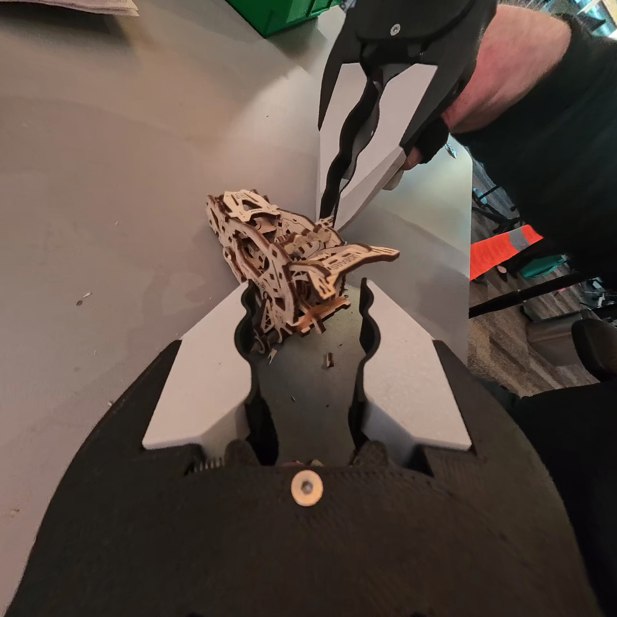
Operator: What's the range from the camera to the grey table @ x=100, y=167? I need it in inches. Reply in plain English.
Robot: The depth is 5.7 inches.
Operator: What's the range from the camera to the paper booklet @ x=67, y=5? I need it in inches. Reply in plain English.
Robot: The depth is 6.1 inches.
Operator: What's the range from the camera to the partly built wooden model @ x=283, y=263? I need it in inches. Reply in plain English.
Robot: The depth is 4.6 inches.
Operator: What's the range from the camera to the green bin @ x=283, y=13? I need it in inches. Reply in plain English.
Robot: The depth is 10.2 inches.
